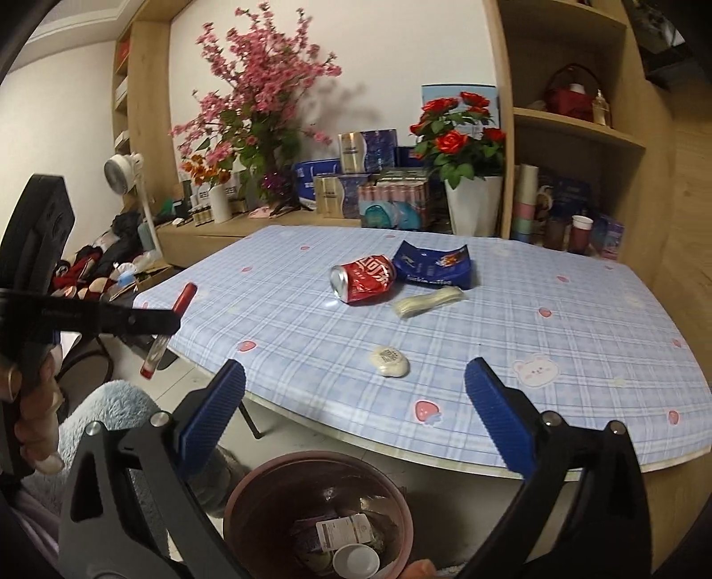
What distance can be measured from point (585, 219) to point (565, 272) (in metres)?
0.246

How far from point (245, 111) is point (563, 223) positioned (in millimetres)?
1284

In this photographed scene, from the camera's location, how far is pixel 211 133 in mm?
971

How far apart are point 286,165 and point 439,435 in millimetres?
1214

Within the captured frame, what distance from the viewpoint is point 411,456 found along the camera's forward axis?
0.230 metres

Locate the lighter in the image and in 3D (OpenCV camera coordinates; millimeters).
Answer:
[154, 354], at (-143, 49, 151)

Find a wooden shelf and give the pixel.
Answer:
(579, 124)

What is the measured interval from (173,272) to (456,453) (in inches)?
49.39

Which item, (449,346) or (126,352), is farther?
(126,352)

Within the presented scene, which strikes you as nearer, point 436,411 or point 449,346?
point 436,411

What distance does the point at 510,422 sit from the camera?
7.2 cm

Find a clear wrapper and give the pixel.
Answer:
(427,302)

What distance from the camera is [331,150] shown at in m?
1.149

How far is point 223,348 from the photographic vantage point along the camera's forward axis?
366mm

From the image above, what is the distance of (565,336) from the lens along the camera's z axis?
0.313m

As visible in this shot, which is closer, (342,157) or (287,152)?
(342,157)

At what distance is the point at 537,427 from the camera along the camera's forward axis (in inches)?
2.43

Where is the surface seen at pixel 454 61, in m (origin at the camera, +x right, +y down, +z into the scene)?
(0.371, -0.849, 0.726)

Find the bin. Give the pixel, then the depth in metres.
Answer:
(249,490), 0.308 metres

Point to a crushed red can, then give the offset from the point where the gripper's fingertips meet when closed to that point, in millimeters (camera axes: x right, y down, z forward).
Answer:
(363,280), offset (10, -46, 319)

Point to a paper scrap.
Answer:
(343, 530)

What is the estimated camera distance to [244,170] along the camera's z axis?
1.194 metres

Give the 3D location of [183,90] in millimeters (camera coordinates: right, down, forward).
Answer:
(-1268, -1431, 1317)
